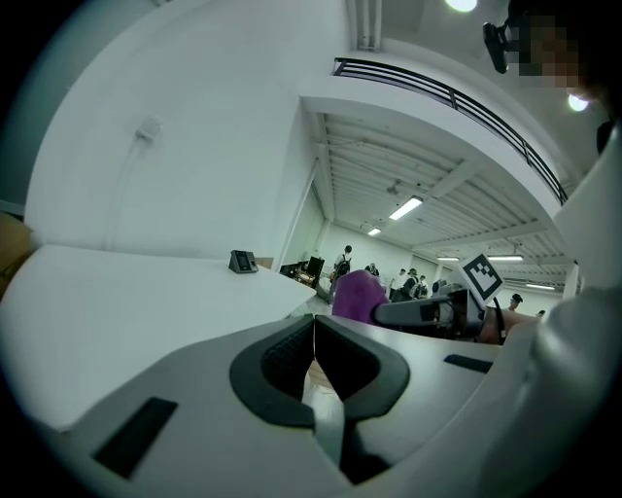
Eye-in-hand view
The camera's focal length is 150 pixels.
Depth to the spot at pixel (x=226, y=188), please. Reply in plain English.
The distance between the camera and the spot at pixel (x=226, y=188) comes out to 0.88 m.
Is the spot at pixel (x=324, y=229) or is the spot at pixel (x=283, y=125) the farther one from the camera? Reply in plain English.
In this photo, of the spot at pixel (x=324, y=229) and the spot at pixel (x=283, y=125), the more distant one is the spot at pixel (x=324, y=229).
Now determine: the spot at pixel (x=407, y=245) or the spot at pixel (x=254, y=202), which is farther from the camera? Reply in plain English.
Looking at the spot at pixel (x=407, y=245) and the spot at pixel (x=254, y=202), the one further back is the spot at pixel (x=407, y=245).
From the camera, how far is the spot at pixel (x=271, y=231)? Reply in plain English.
The z-distance from the camera to the spot at pixel (x=271, y=231) is 1.75 m.
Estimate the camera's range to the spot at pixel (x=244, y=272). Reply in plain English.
Relative to the camera, the spot at pixel (x=244, y=272) sits at a depth of 0.79 m.
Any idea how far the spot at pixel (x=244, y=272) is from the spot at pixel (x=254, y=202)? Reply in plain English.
The real-world distance between the spot at pixel (x=244, y=272) and the spot at pixel (x=254, y=202) is approximately 0.72 m.
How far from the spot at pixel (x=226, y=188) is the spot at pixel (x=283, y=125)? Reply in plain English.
The real-world distance between the spot at pixel (x=283, y=125) and the spot at pixel (x=226, y=188) is approximately 0.85 m.
